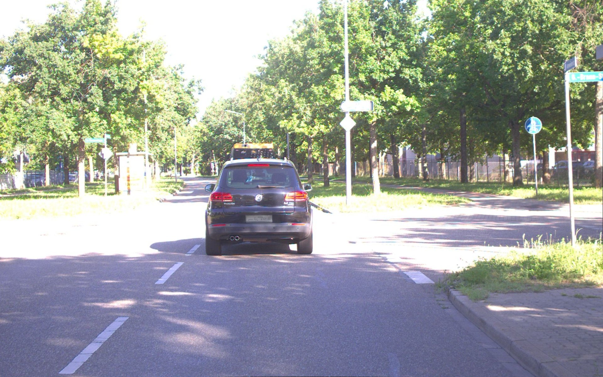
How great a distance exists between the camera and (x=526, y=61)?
42.0 metres

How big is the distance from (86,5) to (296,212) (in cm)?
3369

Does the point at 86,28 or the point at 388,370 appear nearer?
the point at 388,370

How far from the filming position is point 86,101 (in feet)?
158

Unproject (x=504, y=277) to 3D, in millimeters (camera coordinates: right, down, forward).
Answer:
(2540, 1148, 13334)

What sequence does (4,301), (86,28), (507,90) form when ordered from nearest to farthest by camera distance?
(4,301), (86,28), (507,90)

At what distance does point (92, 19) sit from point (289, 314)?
123 feet

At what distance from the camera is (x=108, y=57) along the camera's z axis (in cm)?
4940

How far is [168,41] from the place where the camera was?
49.6 metres

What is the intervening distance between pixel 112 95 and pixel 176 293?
114ft

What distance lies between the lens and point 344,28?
41.9 meters

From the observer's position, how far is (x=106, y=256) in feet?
63.4

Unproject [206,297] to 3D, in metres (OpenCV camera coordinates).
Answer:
(-1.12, 1.34, 12.91)

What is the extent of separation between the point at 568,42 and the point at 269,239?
22.8 meters

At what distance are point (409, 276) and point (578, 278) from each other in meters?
2.80

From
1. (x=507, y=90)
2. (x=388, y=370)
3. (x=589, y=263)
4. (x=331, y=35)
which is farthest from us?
(x=507, y=90)

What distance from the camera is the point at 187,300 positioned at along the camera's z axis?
12.4 meters

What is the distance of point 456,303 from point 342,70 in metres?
30.9

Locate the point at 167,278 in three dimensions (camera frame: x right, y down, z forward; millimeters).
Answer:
(-1803, 1276, 14736)

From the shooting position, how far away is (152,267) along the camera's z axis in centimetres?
1670

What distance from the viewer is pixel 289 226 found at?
1733 cm

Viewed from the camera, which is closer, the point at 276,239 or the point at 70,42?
the point at 276,239

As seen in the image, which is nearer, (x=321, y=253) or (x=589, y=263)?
(x=589, y=263)
